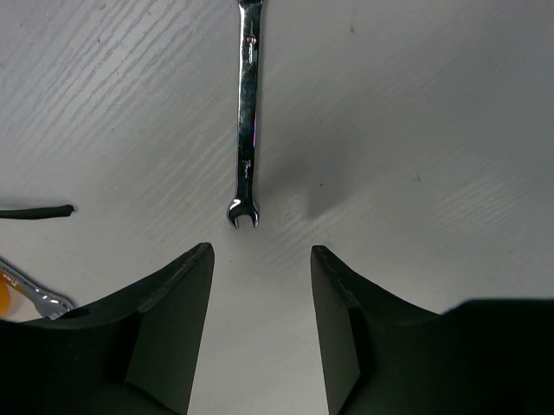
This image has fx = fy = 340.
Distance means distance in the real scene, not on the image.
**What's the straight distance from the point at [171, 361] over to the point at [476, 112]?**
about 14.2cm

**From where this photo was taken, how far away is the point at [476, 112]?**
about 13.4cm

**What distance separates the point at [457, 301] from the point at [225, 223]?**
about 13.4cm

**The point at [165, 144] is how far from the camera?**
about 14.4cm

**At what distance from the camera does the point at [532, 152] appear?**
about 14.2cm

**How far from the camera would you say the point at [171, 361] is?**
about 9.3cm

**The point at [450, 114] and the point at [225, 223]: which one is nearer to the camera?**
the point at [450, 114]

